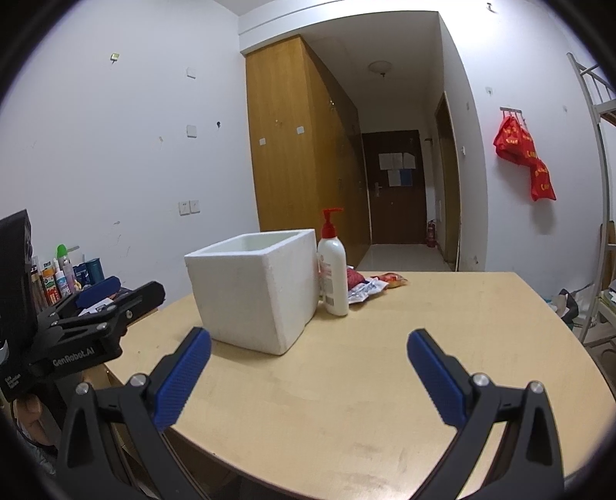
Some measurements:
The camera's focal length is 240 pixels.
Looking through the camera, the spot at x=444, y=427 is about 6.6 inches away.
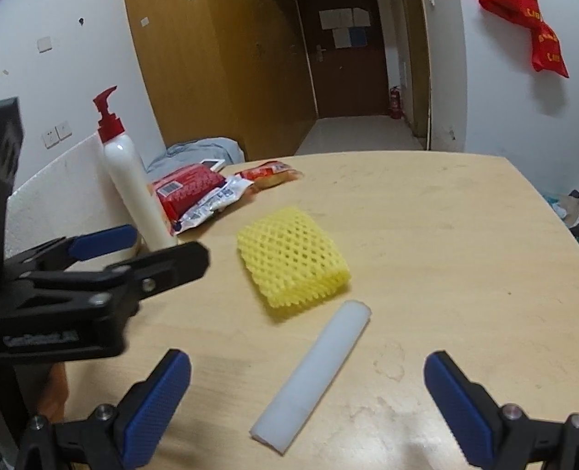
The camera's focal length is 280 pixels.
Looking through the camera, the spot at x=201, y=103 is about 60.9 inches away.
